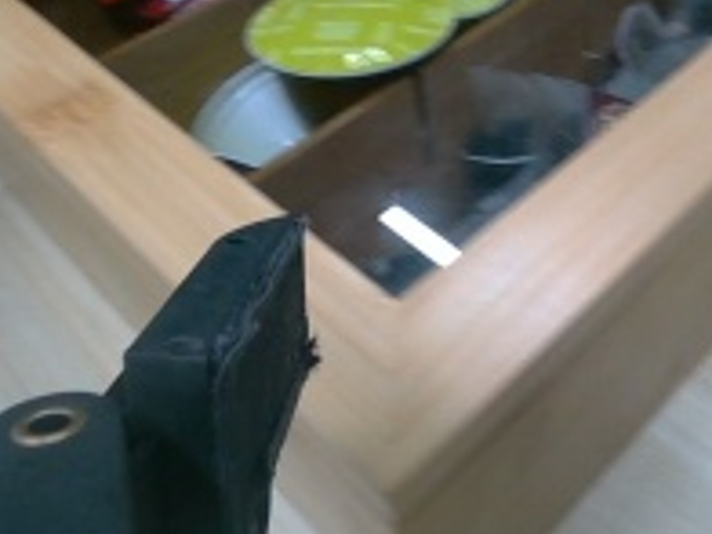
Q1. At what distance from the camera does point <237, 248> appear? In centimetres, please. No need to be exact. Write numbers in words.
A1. Nine centimetres.

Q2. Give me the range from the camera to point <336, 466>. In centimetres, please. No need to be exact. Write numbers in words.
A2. Thirteen centimetres.

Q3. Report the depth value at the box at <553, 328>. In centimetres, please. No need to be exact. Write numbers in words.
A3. Twelve centimetres.

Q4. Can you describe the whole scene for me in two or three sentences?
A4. A light wooden frame with a clear, glass-like panel fills most of the view, and a bright reflection shows on the panel. Beneath it are wooden dividers with a yellow-green round item, a whitish item and some dark or greyish things. A black gripper finger reaches in from the lower left.

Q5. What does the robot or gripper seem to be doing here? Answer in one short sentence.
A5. The black gripper seems to be held near the corner of a wooden, glass-topped case, perhaps to open or move it, though no grasp is visible.

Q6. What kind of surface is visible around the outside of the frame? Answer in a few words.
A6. A pale, wood-look surface

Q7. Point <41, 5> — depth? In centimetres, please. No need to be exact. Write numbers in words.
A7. Twenty-five centimetres.

